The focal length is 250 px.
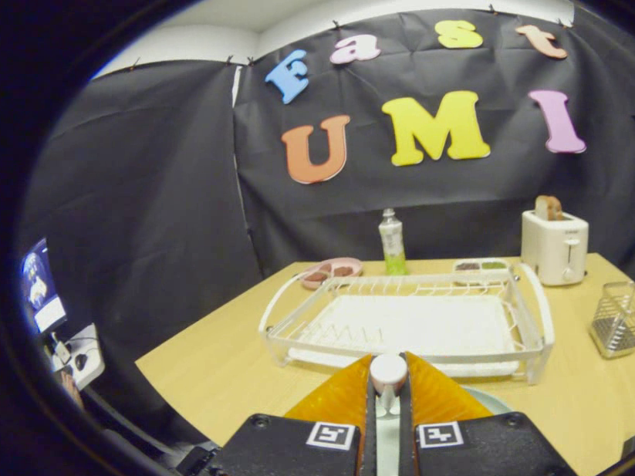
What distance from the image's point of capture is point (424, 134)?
2.476 ft

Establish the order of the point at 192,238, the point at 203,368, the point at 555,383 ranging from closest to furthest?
1. the point at 555,383
2. the point at 203,368
3. the point at 192,238

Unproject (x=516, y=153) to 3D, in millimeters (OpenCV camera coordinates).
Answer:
(625, -357, 585)

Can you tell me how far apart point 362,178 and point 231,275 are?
73.5cm

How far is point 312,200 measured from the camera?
40.05 inches

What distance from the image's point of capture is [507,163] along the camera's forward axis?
24.12 inches

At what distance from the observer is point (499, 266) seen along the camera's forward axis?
54.6cm

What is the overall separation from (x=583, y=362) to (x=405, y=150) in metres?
0.874

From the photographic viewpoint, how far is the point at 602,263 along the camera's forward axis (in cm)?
34.6

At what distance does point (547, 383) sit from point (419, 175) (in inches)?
31.44

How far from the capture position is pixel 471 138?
0.670 m

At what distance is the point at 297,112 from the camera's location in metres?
0.991

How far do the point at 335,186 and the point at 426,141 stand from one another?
395 mm

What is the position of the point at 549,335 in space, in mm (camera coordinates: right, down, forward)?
(244, 121, 159)

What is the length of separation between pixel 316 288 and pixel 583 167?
1034 mm

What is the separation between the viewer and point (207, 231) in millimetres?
1001

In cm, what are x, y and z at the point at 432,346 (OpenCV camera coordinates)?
(17.4, 19.9, 32.9)

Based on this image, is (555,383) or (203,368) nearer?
(555,383)

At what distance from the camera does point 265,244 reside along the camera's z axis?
1.168 m

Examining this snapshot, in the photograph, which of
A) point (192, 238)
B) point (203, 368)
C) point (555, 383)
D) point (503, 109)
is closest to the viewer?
point (555, 383)

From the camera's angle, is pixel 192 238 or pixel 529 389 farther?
pixel 192 238

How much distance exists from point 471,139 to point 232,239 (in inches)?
42.40

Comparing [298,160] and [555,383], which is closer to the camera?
[555,383]
